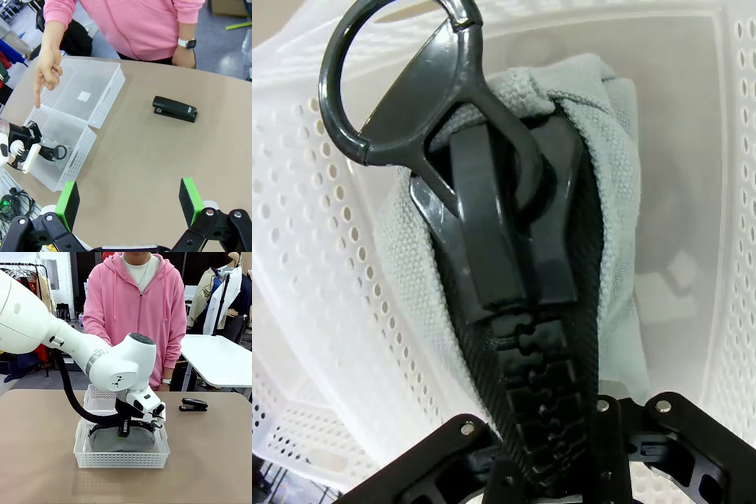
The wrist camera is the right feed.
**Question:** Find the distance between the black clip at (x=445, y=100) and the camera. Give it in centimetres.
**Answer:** About 7.0 centimetres

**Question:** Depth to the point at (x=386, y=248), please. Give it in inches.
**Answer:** About 3.2 inches

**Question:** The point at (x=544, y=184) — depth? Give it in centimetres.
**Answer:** About 7.2 centimetres

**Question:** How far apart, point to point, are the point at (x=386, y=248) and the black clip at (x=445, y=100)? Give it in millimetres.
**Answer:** About 34 millimetres

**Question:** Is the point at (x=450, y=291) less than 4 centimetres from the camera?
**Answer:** Nope

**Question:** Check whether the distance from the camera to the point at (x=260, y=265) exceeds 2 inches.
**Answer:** Yep

